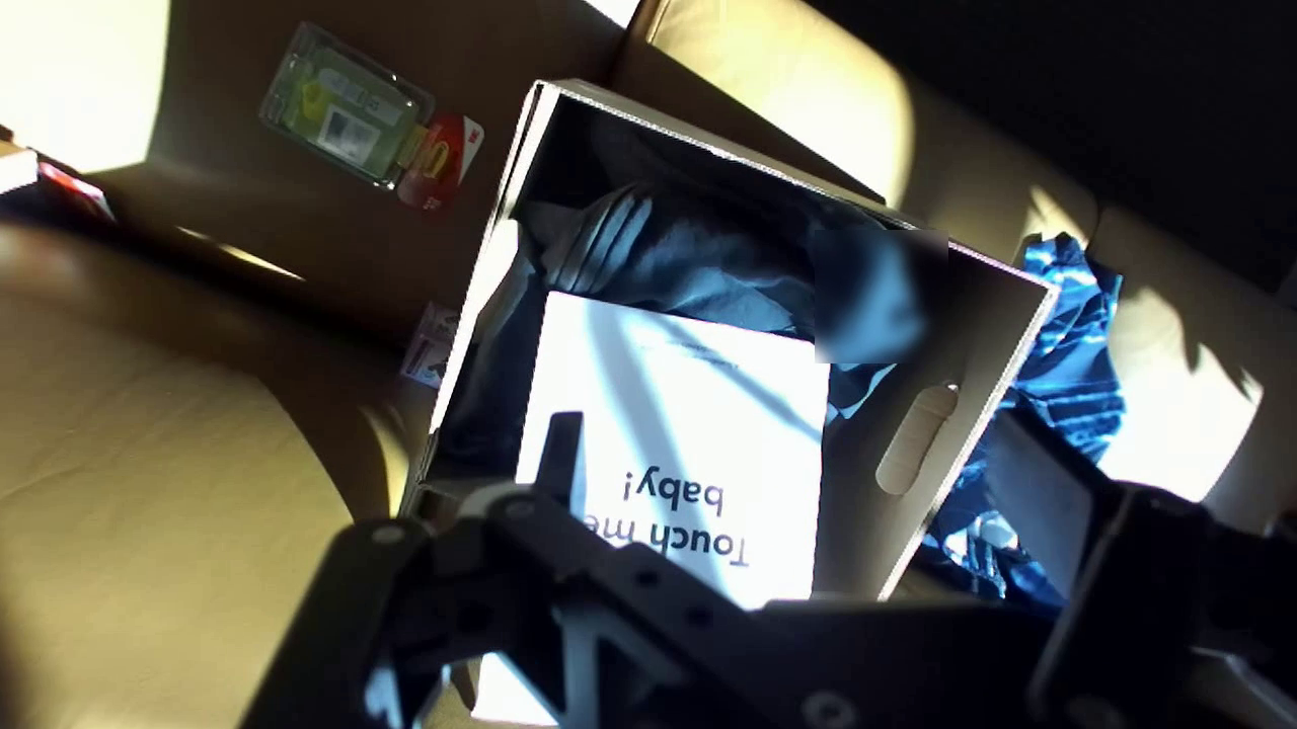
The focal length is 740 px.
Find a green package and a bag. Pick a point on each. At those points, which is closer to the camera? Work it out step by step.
Green package: at (351, 106), depth ≈ 68.2 cm
Bag: at (1072, 358), depth ≈ 87.9 cm
Comparison: 68.2 < 87.9
Answer: green package
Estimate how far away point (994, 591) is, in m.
0.97
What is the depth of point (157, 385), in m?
0.55
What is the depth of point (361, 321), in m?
0.77
